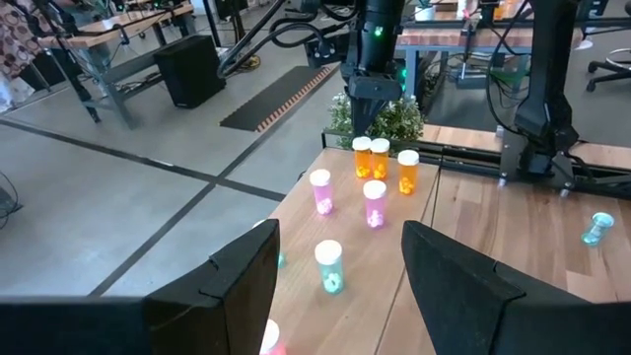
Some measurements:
Prompt: Which lies at a shorter distance from the camera: the spot at pixel <136, 62> or the spot at pixel <211, 273>?
Response: spot at pixel <211, 273>

Prompt: Please tell me whether the spot at pixel <204, 69> or the spot at pixel <479, 97> is farther from the camera.
Response: spot at pixel <204, 69>

Prompt: Would you say the spot at pixel <253, 64> sits under 5.3 meters away from the camera?
Response: Yes.

Prompt: What's the camera depth reading for the spot at pixel <282, 325>, in metres? A rough figure will do. Just the number.
Response: 0.3

Prompt: At what distance from the camera does the spot at pixel <40, 232> appear, in metres? A rough figure will do. Just the number.
Response: 2.0

Prompt: Estimate the distance that separates the spot at pixel <40, 232> and the spot at pixel <204, 69>. [metres] A rough figure will do. Just the number.
Response: 2.1

